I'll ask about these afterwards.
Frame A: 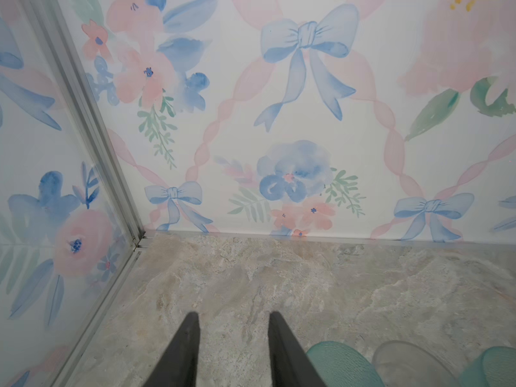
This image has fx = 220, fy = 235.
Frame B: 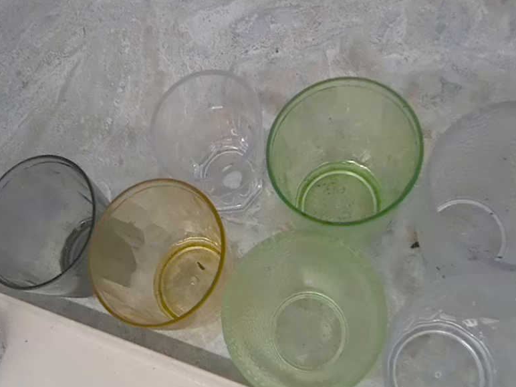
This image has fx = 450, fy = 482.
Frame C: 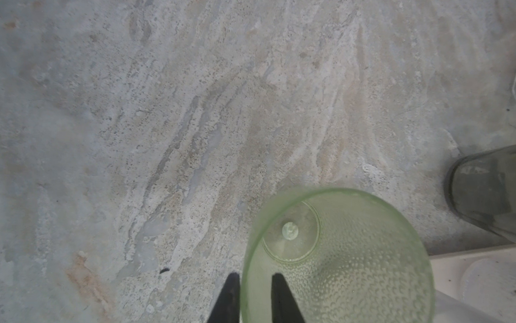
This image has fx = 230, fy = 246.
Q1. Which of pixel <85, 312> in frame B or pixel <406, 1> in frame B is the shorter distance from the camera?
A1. pixel <85, 312> in frame B

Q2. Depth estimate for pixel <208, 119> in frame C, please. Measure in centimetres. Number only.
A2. 18.7

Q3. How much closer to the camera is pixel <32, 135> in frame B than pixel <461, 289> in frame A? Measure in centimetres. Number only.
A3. 7.2

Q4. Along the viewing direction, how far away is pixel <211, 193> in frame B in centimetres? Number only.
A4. 31.3

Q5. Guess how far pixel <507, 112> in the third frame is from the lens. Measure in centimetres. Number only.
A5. 20.2

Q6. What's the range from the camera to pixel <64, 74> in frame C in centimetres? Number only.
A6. 18.1

